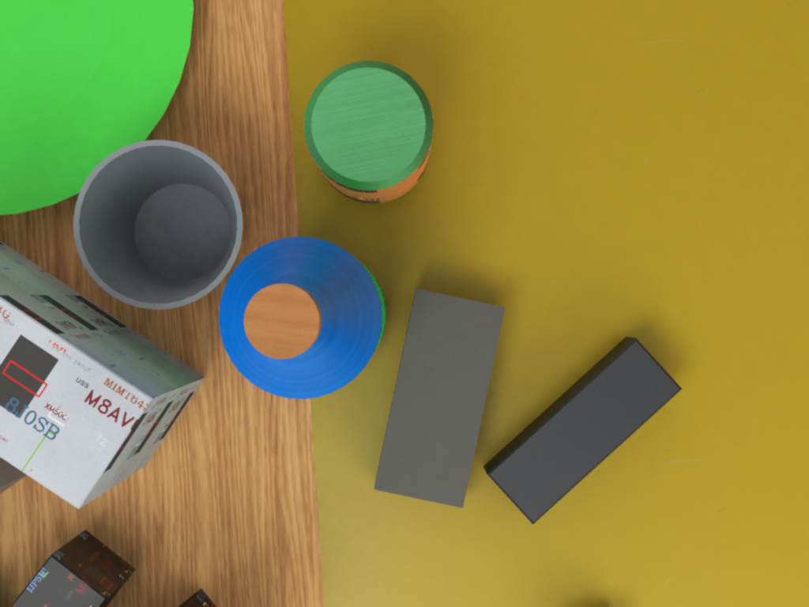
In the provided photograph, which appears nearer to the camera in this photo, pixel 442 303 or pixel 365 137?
pixel 365 137

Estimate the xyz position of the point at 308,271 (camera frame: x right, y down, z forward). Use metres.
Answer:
(-0.043, -0.014, 0.717)

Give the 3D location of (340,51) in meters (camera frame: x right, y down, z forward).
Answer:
(-0.037, -0.146, 0.941)

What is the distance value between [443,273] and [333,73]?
166mm

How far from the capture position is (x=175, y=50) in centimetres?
91.8

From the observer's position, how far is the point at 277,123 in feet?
3.084

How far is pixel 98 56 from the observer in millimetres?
936

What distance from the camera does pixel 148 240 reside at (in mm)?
936

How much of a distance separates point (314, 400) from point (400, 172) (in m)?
0.180

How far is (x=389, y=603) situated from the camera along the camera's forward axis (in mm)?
942

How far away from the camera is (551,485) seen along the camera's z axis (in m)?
0.898

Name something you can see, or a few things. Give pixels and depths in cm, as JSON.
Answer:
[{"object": "bottle", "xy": [301, 317], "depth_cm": 63.9}]

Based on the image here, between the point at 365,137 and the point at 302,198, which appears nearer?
the point at 365,137

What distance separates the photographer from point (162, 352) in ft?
3.035

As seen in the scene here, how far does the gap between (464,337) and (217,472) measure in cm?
16.8

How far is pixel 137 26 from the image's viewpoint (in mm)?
930

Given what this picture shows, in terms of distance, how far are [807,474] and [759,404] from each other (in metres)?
0.049
